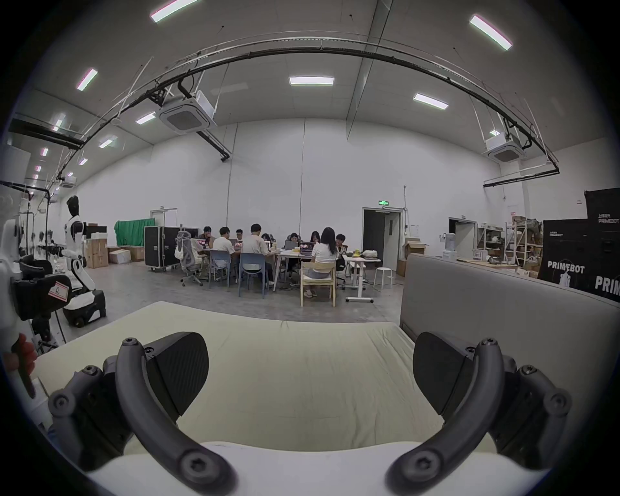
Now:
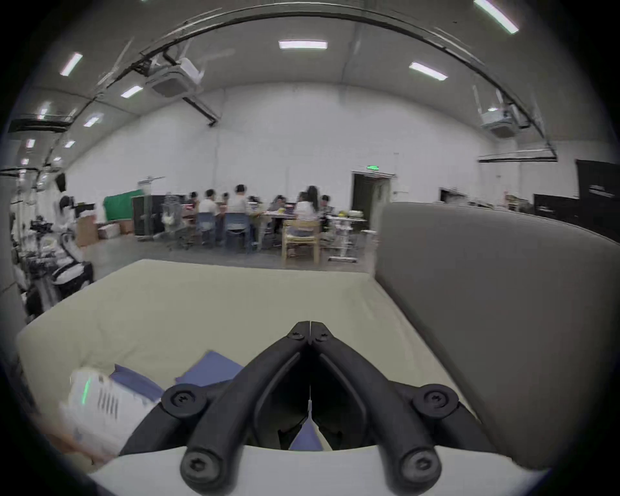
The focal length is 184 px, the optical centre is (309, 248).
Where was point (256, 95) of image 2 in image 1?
[267, 131]
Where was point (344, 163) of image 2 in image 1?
[355, 198]
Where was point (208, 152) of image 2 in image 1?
[221, 187]
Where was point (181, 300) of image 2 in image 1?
[215, 359]
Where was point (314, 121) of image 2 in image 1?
[325, 158]
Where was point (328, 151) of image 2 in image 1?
[339, 187]
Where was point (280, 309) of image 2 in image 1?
[322, 369]
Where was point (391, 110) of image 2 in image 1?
[397, 143]
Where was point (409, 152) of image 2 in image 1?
[417, 184]
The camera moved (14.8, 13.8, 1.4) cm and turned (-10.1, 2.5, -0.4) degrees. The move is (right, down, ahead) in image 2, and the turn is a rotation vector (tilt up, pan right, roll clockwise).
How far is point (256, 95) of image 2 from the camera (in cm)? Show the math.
Same point in image 1: (267, 131)
Lens distortion: too large to triangulate
Estimated depth ~ 458.8 cm
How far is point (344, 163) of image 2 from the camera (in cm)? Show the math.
Same point in image 1: (355, 198)
Lens distortion: too large to triangulate
Estimated depth ~ 549.9 cm
